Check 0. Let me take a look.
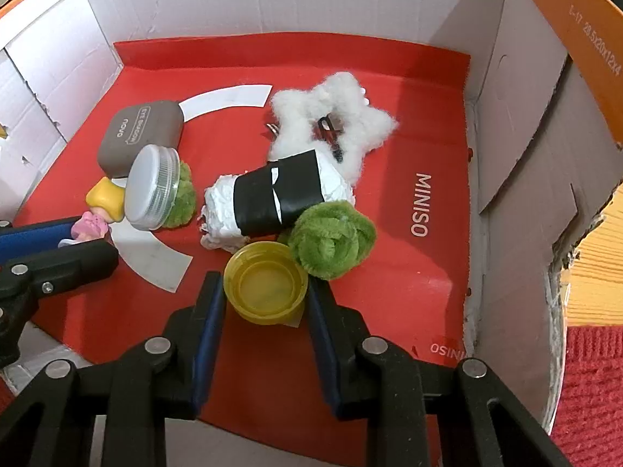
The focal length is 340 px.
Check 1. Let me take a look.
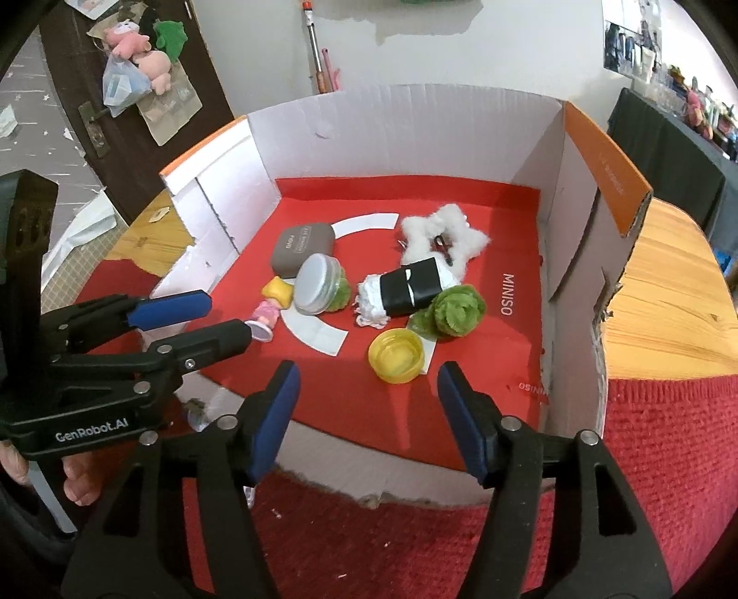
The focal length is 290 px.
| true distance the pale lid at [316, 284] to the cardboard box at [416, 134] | 14 cm |
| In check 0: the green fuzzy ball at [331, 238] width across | 3 cm |
